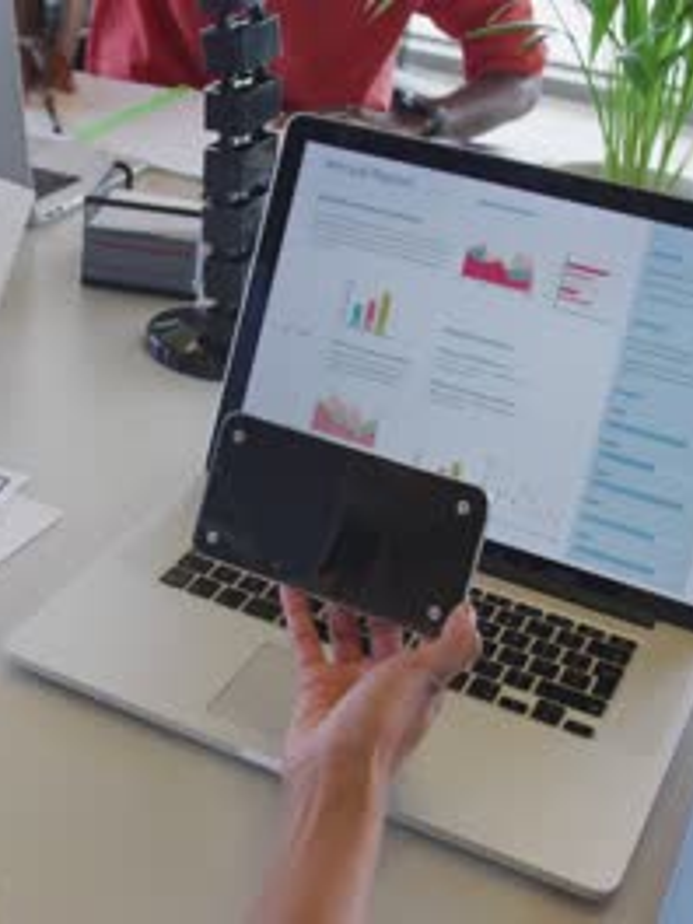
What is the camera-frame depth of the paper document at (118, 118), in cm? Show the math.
Edges: (27, 107), (204, 151)
Actual span across the view: about 21.9 cm
Span in pixels = sqrt((204 - 27)^2 + (151 - 107)^2) = 182 px
Focal length: about 1490 px
Distance from the camera = focal length * actual span / span in pixels = 1490 * 21.9 / 182 = 179.3 cm
